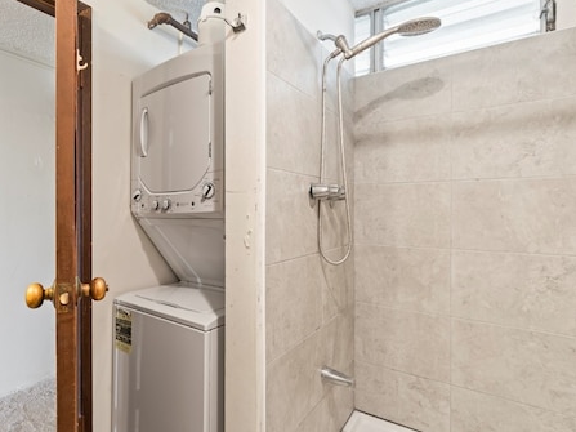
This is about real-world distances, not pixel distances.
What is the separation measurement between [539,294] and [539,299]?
0.02 m

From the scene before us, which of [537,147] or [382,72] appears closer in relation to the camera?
[537,147]

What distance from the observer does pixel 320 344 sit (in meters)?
1.51

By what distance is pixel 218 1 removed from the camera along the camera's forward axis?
139 cm

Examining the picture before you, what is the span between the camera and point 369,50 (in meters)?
1.95

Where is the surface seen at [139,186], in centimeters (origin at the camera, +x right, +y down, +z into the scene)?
(-75, -15, 158)

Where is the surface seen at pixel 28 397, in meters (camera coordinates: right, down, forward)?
(-1.41, 0.98, 1.70)

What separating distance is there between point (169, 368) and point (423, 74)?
70.9 inches

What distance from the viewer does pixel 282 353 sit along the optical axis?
4.00 ft

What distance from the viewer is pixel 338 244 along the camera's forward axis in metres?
1.68

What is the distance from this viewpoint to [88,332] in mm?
1376

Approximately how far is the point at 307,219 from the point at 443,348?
0.99 m

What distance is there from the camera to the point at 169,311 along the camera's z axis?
1348 mm

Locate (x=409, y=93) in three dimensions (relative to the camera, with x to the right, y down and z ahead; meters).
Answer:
(0.61, -0.63, 1.75)

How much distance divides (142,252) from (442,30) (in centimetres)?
197

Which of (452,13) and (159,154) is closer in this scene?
(159,154)

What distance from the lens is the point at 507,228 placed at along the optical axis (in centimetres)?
159

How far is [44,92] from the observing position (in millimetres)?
1413

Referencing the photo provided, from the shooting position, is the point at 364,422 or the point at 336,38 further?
the point at 364,422

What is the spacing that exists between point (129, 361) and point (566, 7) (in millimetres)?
2481

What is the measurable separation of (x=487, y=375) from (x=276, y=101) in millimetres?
1554
